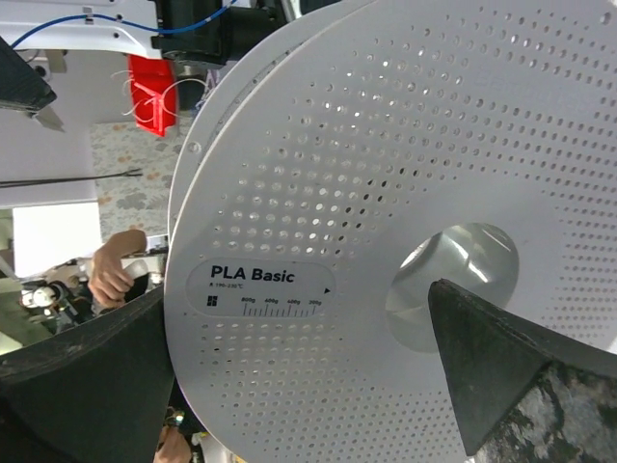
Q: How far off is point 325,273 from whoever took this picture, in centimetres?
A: It's roughly 12.0 cm from the lens.
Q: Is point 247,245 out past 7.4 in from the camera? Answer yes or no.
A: no
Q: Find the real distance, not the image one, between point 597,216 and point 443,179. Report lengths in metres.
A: Close to 0.069 m.
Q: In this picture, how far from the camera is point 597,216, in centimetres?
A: I'd estimate 14.5 cm.
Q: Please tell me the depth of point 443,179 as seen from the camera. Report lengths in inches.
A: 4.7 in.
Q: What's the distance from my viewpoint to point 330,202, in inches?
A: I'd say 4.4 in.
